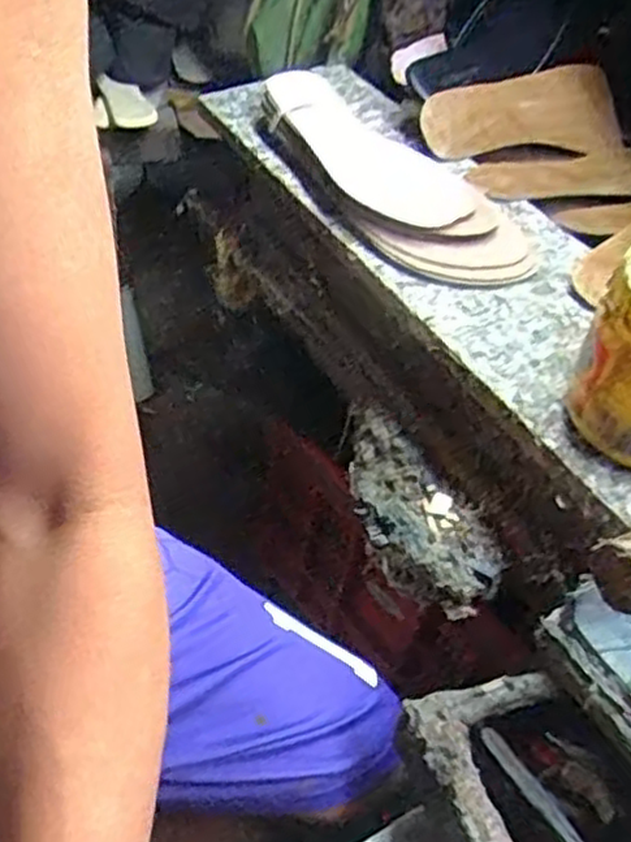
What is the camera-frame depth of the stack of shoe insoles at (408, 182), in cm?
61.2
